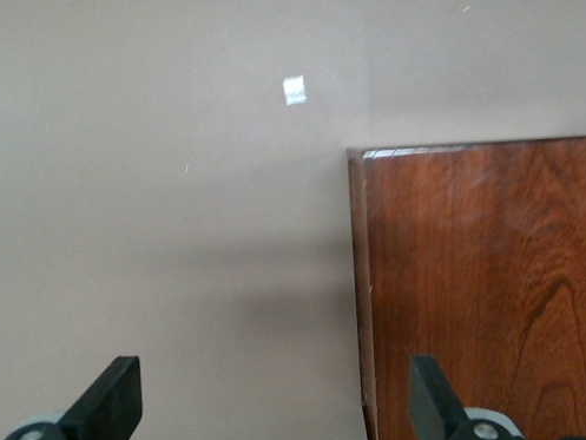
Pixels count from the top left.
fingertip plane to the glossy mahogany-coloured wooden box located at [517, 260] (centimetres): 20.3
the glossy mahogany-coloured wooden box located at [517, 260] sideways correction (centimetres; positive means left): -18.2
